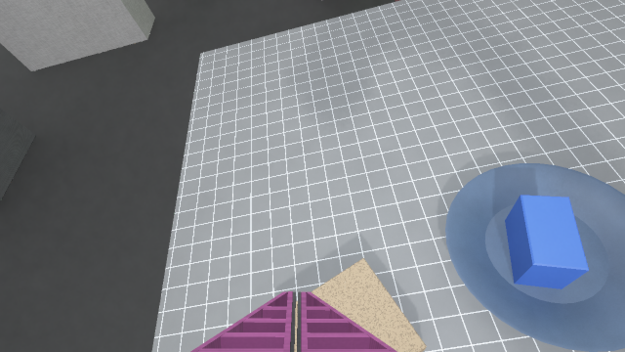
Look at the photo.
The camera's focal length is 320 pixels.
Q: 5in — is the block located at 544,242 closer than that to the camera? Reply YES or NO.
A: NO
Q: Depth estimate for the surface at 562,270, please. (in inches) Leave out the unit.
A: 9.3
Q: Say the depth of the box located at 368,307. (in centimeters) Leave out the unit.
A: 26.9
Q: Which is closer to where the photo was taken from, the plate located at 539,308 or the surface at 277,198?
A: plate located at 539,308
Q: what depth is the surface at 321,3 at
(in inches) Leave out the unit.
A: 77.7
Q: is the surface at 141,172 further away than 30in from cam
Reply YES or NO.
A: YES
